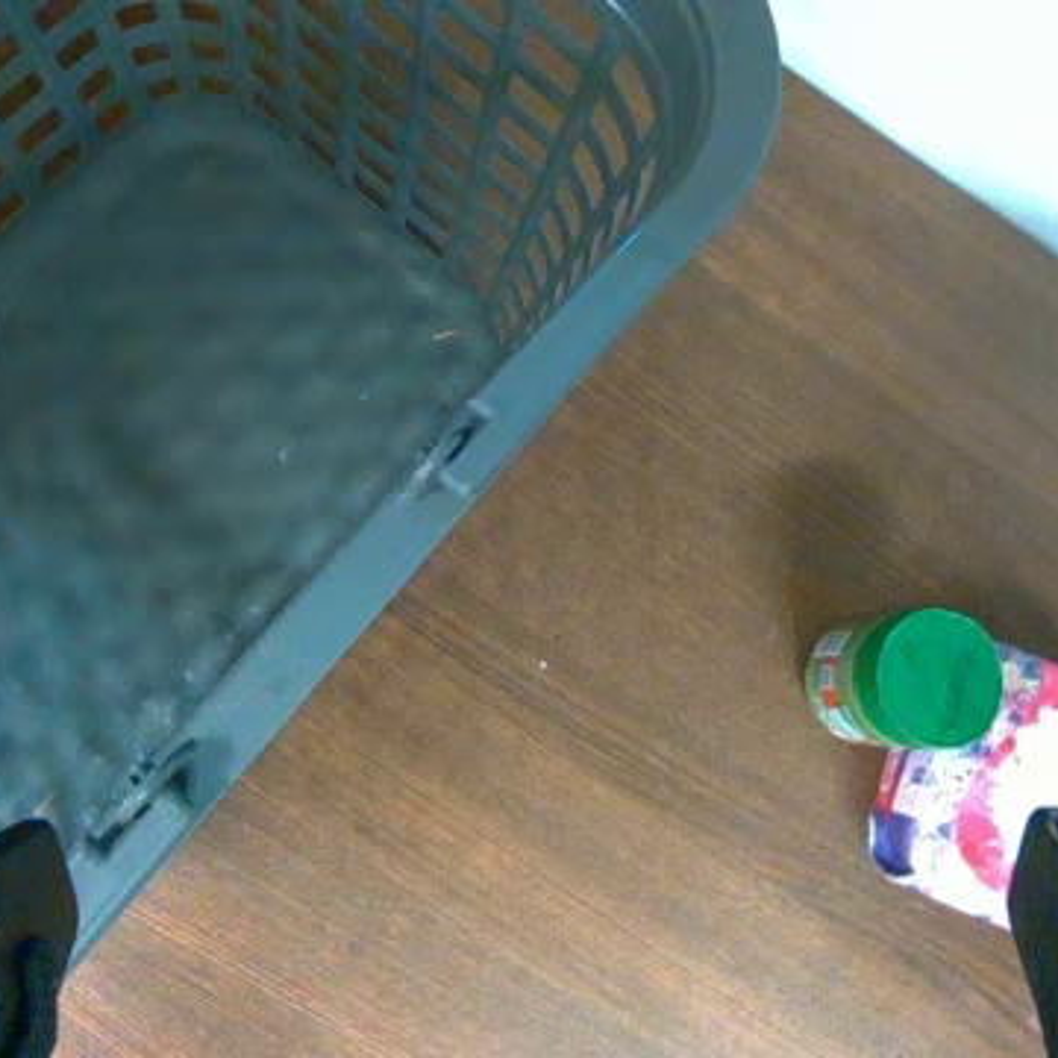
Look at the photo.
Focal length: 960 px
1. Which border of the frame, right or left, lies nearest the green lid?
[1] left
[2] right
[2] right
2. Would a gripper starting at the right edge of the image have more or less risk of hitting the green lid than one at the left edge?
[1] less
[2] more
[2] more
